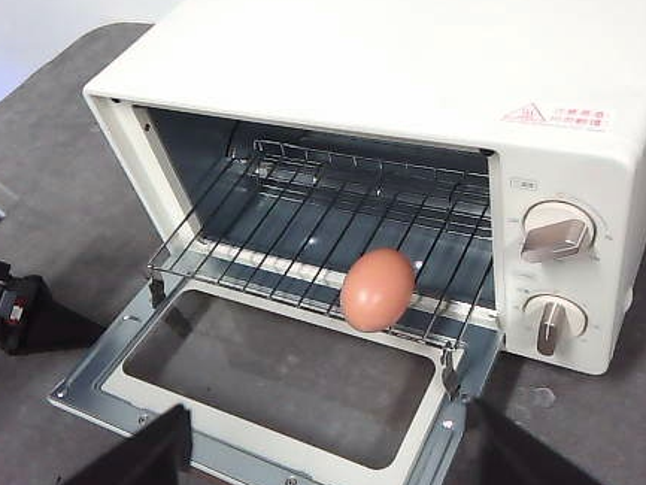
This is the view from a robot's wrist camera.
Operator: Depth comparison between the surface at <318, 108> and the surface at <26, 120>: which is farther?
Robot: The surface at <26, 120>.
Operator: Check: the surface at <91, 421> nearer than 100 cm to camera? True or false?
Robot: True.
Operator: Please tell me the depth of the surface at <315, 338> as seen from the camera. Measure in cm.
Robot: About 53.4 cm.
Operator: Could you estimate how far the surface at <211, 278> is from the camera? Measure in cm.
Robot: About 57.6 cm.
